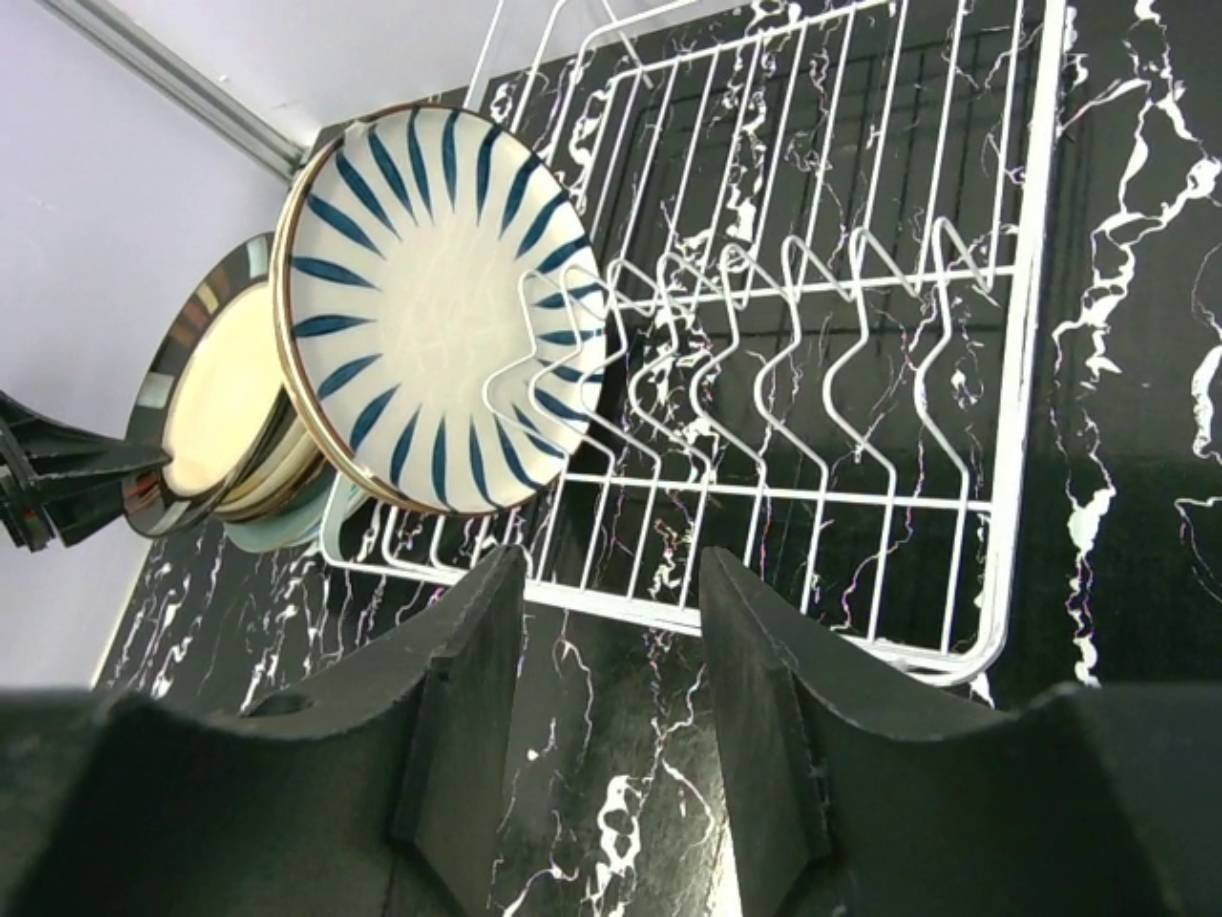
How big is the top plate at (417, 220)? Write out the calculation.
Actual size ≈ 19.6 cm
Edge pixels: (438, 107), (438, 511)
Size in pixels = 511 − 107 = 404 px
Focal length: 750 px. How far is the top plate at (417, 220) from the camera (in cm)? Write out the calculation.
Distance = focal length × actual size / size in pixels = 750 × 19.6 / 404 = 36.4 cm
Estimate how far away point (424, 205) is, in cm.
36.3
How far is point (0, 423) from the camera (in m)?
0.486
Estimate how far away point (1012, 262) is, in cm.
35.5
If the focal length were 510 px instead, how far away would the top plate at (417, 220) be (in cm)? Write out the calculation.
Distance = focal length × actual size / size in pixels = 510 × 19.6 / 404 = 24.7 cm
